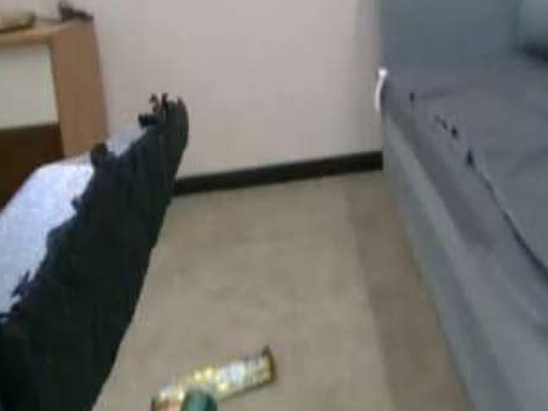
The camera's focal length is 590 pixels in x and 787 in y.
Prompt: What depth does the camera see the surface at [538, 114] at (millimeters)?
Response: 976 millimeters

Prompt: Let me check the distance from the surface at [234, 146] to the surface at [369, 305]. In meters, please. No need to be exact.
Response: 0.77 meters

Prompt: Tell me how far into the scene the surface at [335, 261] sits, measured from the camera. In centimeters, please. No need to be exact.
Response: 143 centimeters

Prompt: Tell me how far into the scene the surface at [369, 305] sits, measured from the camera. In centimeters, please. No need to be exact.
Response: 125 centimeters

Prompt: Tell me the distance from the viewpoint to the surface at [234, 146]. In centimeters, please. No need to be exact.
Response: 188 centimeters

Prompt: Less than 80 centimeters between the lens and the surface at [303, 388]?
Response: no

